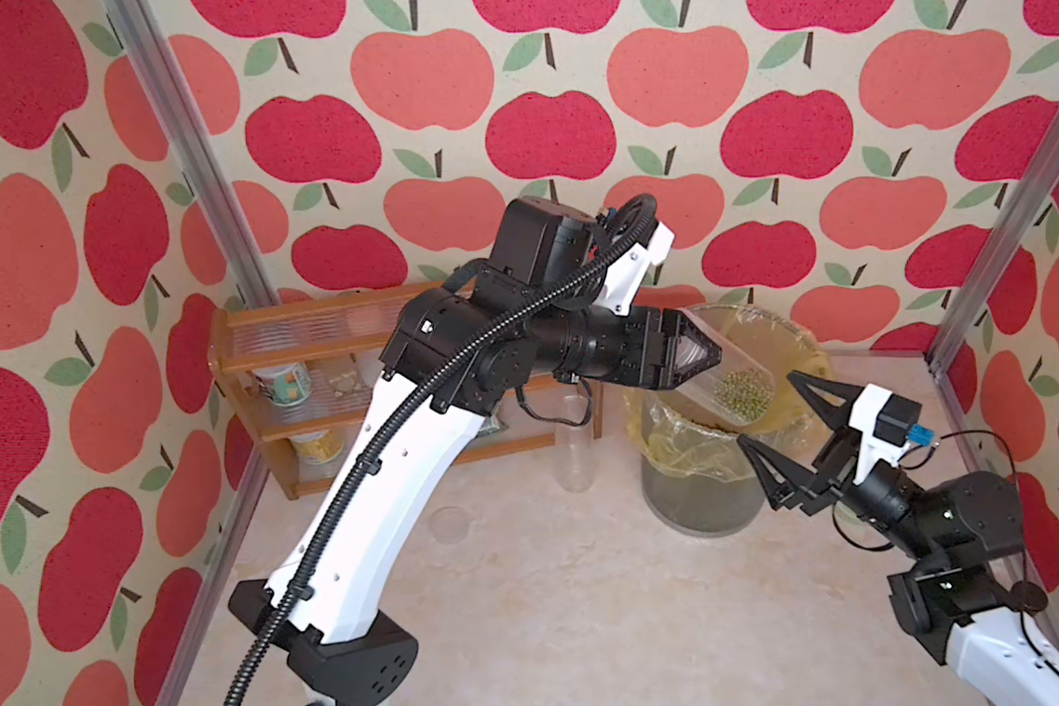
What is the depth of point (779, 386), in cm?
66.3
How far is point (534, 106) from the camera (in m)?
0.94
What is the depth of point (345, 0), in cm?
84.0
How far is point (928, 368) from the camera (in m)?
1.24
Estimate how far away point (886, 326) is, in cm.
122.5
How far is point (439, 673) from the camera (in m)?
0.88
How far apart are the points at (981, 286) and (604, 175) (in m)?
0.65
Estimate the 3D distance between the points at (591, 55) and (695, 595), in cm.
73.6
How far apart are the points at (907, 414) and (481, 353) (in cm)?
34.9
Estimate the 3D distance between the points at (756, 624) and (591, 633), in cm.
22.2
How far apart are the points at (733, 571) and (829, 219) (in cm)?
56.2
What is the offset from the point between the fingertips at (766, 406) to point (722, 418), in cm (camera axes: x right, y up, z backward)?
-4.1, -1.2, -0.5
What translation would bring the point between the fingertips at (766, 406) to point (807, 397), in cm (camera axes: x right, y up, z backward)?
4.9, 1.0, -2.5
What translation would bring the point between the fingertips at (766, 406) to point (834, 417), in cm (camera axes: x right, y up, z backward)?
7.5, -1.1, -2.0
